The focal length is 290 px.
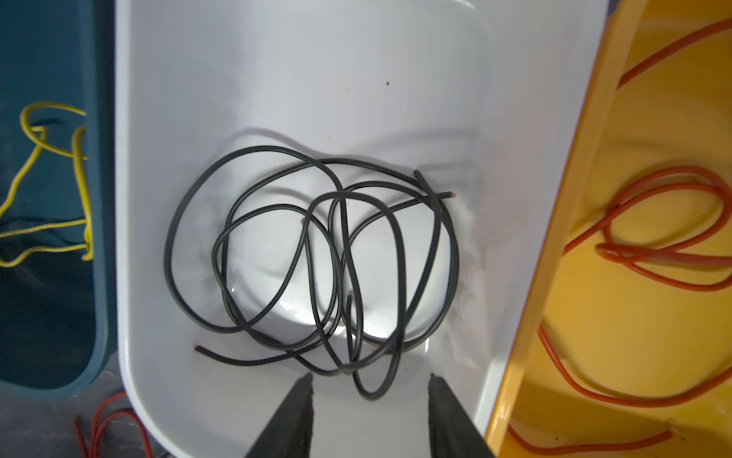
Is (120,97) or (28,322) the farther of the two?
(28,322)

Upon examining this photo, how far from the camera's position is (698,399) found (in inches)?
6.22

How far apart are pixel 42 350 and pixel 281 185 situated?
16.7cm

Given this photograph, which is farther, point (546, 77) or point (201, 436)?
point (201, 436)

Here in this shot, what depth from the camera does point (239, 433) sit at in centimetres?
15.5

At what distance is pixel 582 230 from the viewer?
5.93 inches

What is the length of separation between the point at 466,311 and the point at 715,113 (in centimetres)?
14.3

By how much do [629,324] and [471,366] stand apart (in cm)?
10.3

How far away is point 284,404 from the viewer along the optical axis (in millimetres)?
84

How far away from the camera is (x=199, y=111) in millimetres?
144

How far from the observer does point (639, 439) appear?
6.56 inches

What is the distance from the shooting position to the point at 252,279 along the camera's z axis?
0.187 m

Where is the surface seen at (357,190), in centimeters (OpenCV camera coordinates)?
(-0.5, -2.1, 16.8)

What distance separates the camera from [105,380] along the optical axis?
23.3 centimetres

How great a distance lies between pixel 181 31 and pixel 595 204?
0.209 metres

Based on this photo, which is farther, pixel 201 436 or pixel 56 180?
pixel 56 180

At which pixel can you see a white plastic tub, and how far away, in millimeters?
(151, 292), 141 millimeters

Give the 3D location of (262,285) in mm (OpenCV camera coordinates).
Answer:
(-66, 34, 188)
